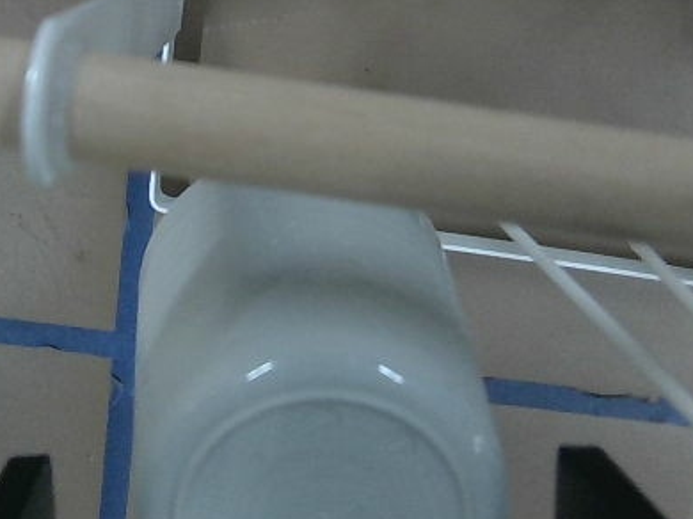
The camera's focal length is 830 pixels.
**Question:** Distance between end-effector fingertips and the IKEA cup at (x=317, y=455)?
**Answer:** Close to 44 millimetres.

